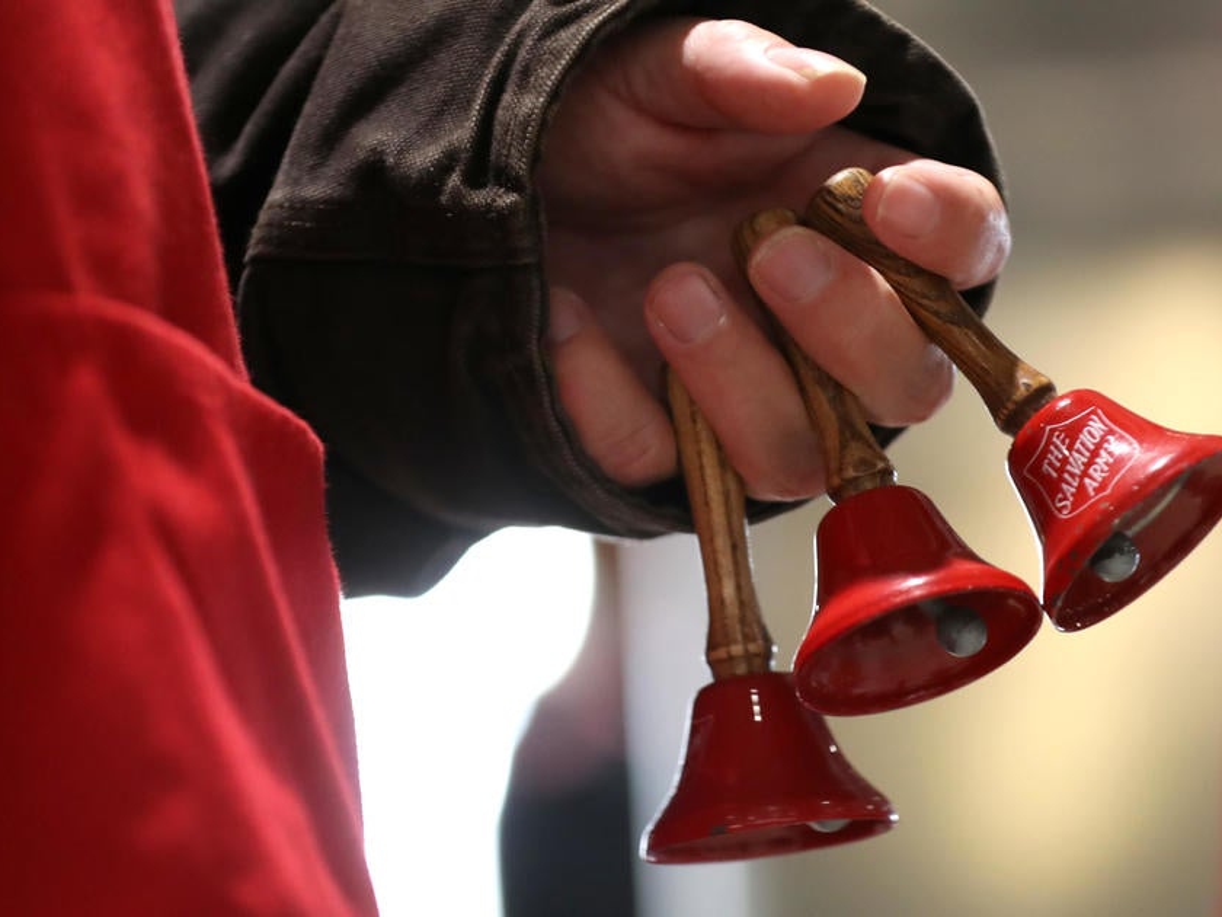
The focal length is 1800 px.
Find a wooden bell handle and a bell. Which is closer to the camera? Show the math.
Wooden bell handle: at (720, 543), depth ≈ 45.8 cm
Bell: at (888, 566), depth ≈ 39.9 cm
Comparison: 39.9 < 45.8
Answer: bell
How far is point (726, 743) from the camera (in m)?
0.426
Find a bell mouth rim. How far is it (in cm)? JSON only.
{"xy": [960, 671], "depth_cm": 40.1}
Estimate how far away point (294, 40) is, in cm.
52.0
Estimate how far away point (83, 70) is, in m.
0.305
